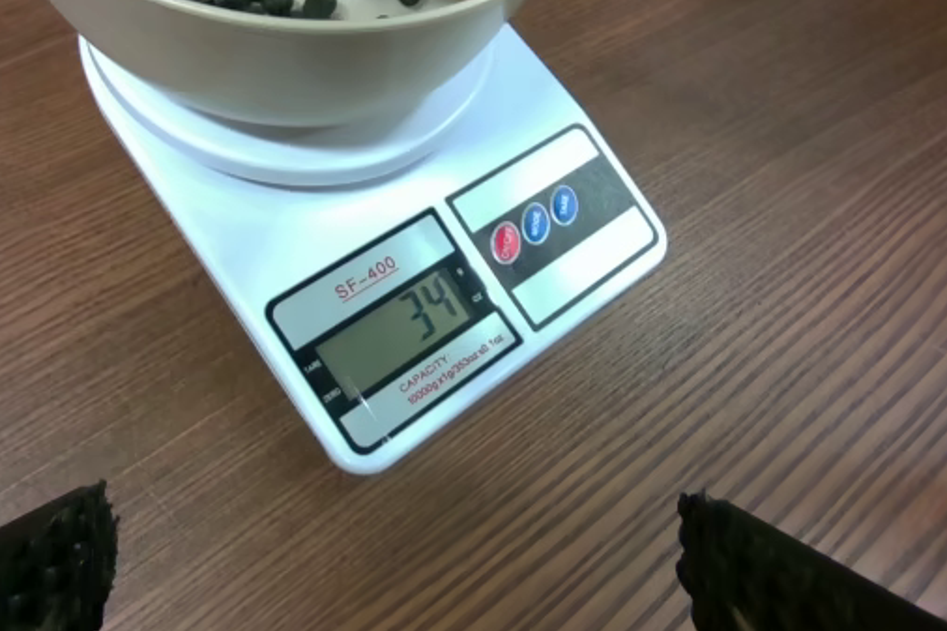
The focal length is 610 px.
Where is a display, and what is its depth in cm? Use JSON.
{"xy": [420, 315], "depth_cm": 19.9}
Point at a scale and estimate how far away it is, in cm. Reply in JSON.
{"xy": [420, 236], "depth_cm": 20.5}
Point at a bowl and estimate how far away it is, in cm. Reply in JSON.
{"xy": [279, 72], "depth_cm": 13.8}
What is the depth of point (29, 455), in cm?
18.3
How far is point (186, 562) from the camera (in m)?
0.182
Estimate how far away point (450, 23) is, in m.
0.137
